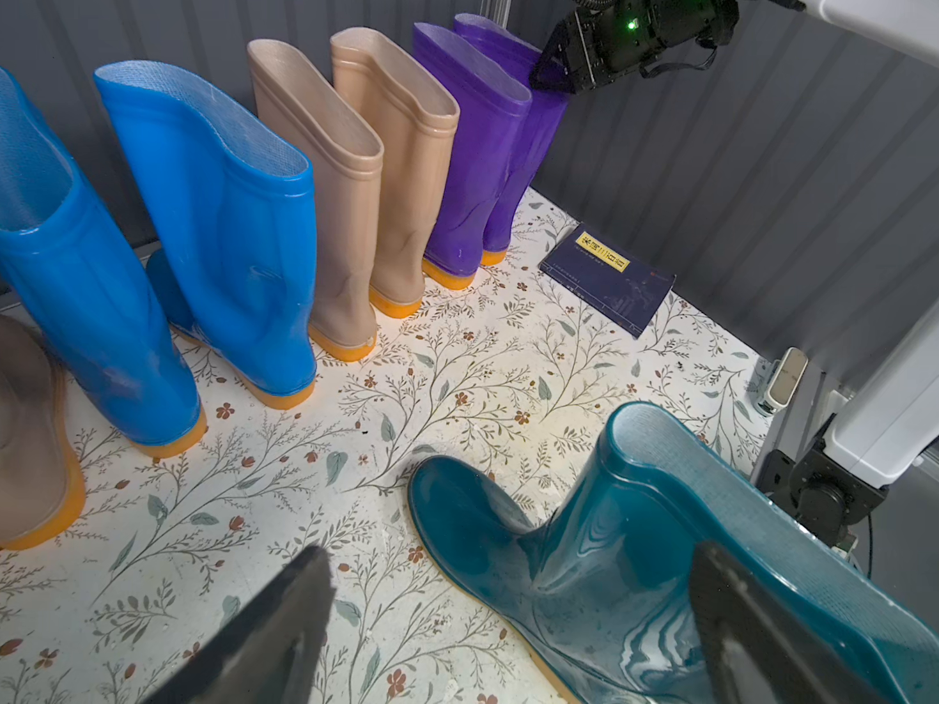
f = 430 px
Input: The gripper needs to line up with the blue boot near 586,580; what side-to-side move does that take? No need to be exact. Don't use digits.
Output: right: five centimetres
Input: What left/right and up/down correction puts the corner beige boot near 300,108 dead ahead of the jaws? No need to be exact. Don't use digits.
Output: left: fifteen centimetres and up: seven centimetres
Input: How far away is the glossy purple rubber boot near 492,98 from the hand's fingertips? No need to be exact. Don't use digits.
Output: forty-one centimetres
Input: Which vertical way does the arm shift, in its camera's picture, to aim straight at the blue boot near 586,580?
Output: down
